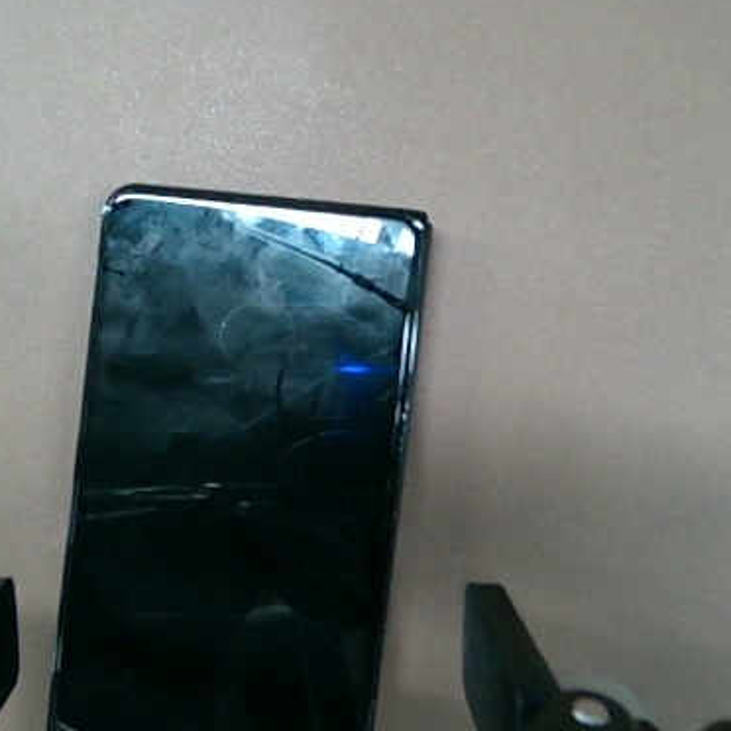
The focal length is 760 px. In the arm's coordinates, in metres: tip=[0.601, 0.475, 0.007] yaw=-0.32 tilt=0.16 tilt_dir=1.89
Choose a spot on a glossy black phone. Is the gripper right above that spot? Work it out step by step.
Glossy black phone: at (256, 321)
Spot straight below the gripper: (251, 593)
Gap right in the picture ≈ 0.002 m
Gap up in the picture ≈ 0.061 m
Picture right, in the arm's axes = (cos(yaw), sin(yaw)) = (cos(-0.32), sin(-0.32)) = (0.949, -0.315)
Picture up, in the arm's axes = (-sin(yaw), cos(yaw)) = (0.315, 0.949)
Move = gap right × picture right + gap up × picture up = 0.002 × (0.949, -0.315) + 0.061 × (0.315, 0.949) = (0.021, 0.057) m
Goal = tip + move = (0.601, 0.475) + (0.021, 0.057) = (0.622, 0.532) m
Distance to move = √(0.021² + 0.057²) = 0.061 m
Lined up (within 0.02 m)? 0.061 ≥ 0.02, so no
